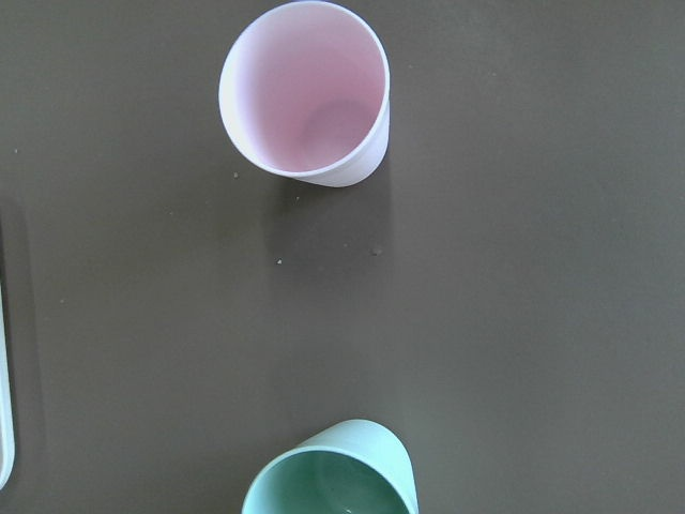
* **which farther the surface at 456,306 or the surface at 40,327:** The surface at 40,327.
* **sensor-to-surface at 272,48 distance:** 23.5 cm.
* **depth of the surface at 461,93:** 28.1 cm.
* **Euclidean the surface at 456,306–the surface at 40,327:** 27.2 cm.
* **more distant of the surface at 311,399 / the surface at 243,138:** The surface at 311,399.
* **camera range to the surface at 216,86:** 31.3 cm.
